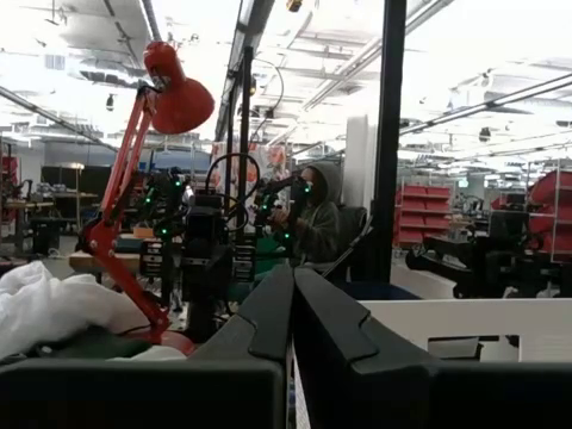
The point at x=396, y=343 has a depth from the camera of 2.5 inches.
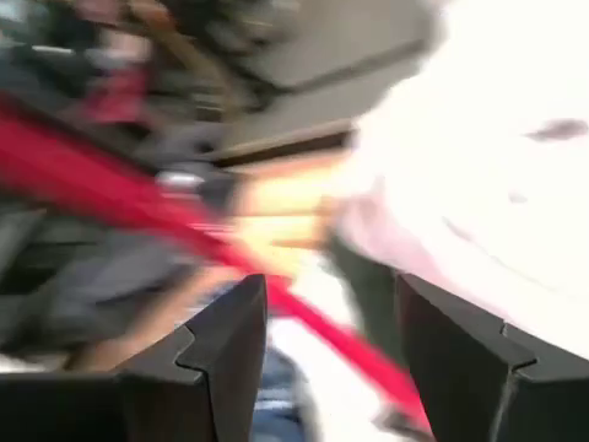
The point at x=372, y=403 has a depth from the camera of 10.5 inches.
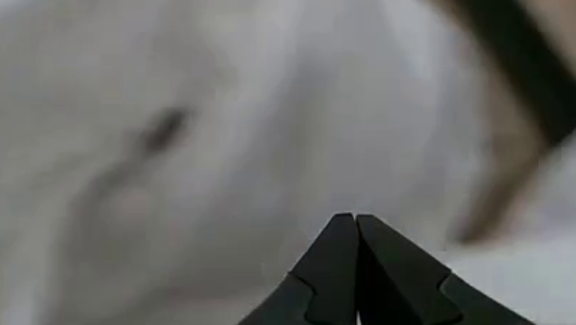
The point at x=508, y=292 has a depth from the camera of 6.0 inches.
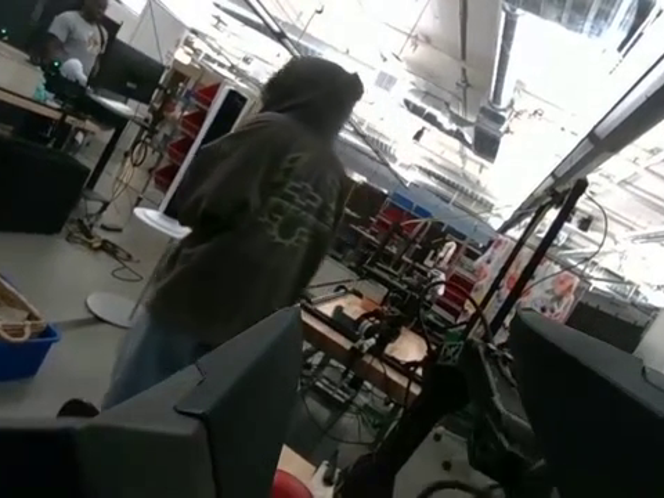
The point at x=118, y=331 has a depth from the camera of 107.3 inches.
